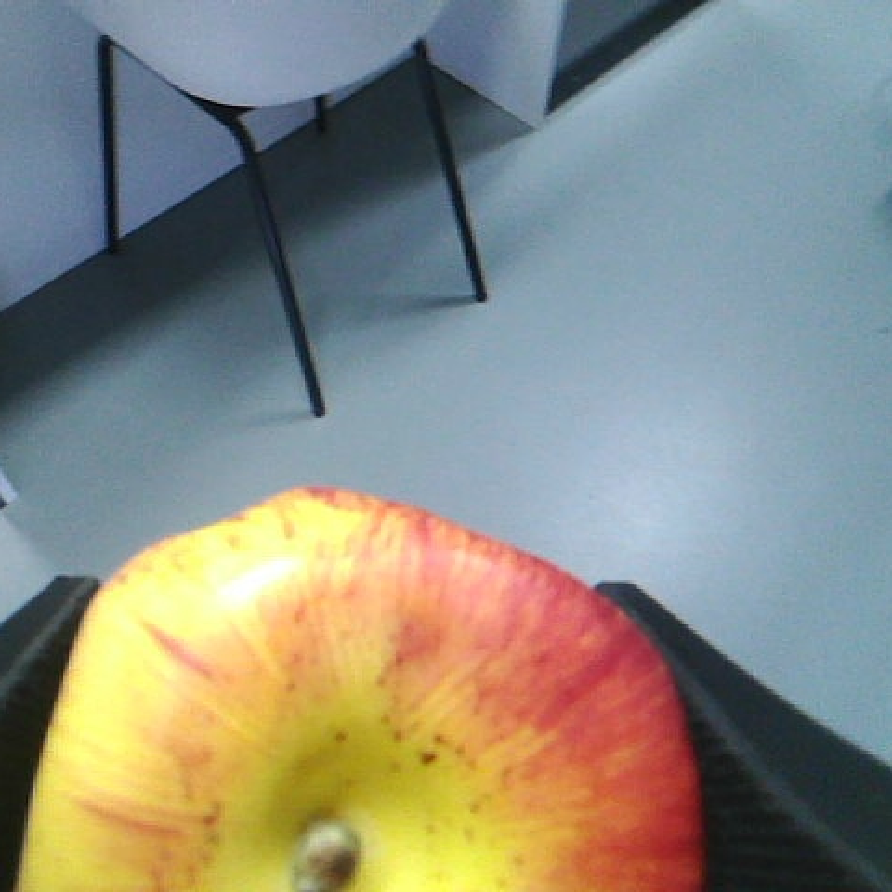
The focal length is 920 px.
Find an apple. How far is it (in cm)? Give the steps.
Location: (370, 688)
Edge pixels: (62, 690), (673, 690)
Span in pixels = 673 - 62 = 611 px
True span ~ 6.2 cm
Depth = focal length * true span / span in pixels = 920 * 6.2 / 611 = 9.3 cm
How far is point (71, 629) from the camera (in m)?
0.103
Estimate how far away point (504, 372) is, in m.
1.457
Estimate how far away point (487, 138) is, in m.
1.764
